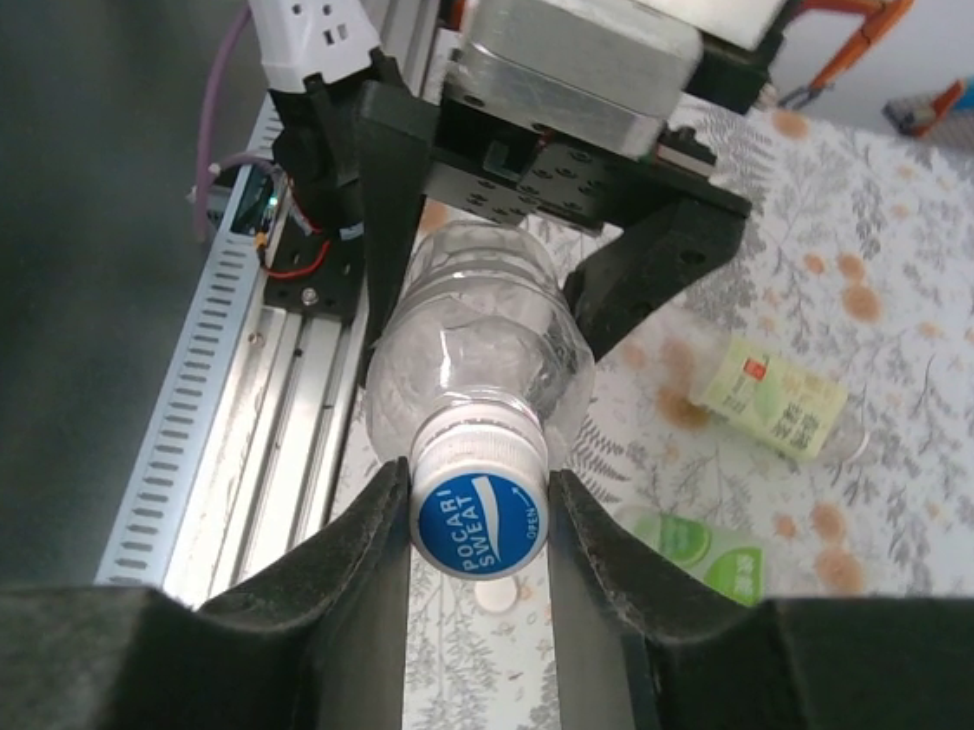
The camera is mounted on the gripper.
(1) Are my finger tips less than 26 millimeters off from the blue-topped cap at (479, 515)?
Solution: Yes
